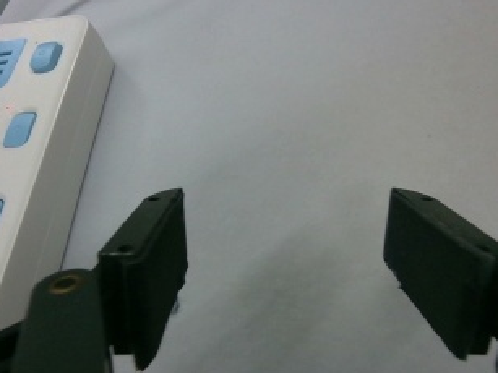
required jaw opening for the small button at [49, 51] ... 0.5 in
